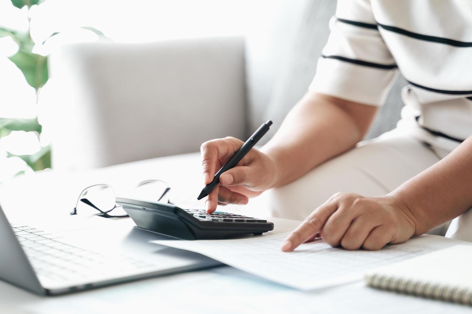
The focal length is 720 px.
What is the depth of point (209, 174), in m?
0.80
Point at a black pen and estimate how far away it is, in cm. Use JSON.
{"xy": [236, 157], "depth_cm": 83.7}
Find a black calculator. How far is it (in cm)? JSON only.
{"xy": [191, 221], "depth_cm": 67.5}
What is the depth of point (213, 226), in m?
0.69
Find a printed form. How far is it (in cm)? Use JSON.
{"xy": [307, 258], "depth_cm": 64.3}
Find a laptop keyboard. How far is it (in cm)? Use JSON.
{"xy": [69, 256], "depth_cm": 65.0}
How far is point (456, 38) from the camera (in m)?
0.90
